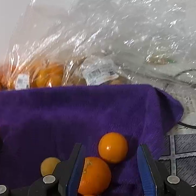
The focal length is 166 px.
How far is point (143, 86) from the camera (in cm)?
21.6
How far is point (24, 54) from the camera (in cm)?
33.4
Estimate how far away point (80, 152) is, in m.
0.105
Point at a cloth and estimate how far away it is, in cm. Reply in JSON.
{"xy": [67, 111], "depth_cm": 25.2}
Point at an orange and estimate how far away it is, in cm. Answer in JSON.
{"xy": [113, 147], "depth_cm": 16.7}
